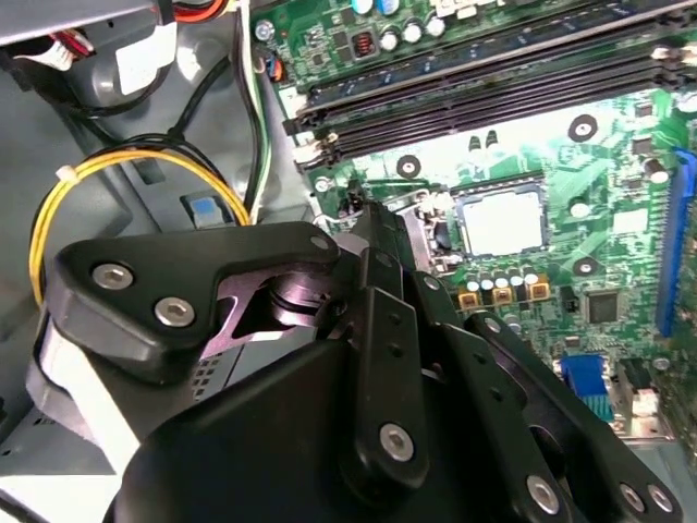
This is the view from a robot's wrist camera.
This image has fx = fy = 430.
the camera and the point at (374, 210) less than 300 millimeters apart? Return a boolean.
True
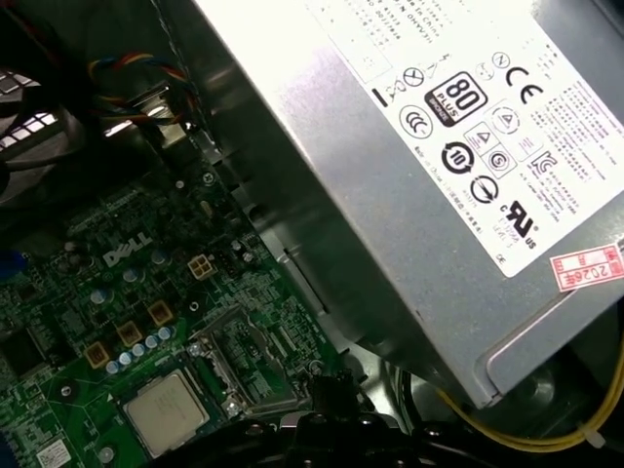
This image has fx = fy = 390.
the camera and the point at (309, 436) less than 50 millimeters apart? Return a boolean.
False
